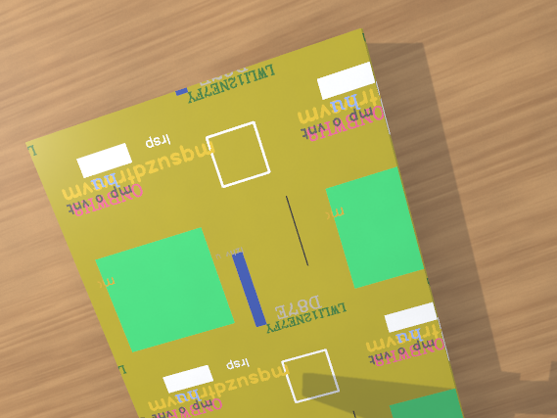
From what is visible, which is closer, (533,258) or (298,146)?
(298,146)

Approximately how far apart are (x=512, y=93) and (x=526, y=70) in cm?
1.3

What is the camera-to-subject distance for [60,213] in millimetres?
190

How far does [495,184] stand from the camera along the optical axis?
0.704 ft

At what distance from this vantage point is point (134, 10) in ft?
0.658

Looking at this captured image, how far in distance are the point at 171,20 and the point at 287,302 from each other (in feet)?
0.514

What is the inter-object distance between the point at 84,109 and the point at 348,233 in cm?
15.4

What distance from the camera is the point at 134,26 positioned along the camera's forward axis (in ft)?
0.663

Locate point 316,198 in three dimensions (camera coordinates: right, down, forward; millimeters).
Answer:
(18, -5, 188)

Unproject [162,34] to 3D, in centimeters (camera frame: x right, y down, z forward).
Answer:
(-6.1, -9.0, 20.3)

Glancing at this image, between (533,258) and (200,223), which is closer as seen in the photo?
(200,223)

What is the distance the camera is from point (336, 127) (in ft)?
0.599

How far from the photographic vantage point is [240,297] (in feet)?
0.646

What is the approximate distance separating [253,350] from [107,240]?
93 millimetres

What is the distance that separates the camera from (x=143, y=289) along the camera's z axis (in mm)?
196

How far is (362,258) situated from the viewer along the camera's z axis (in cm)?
19.3
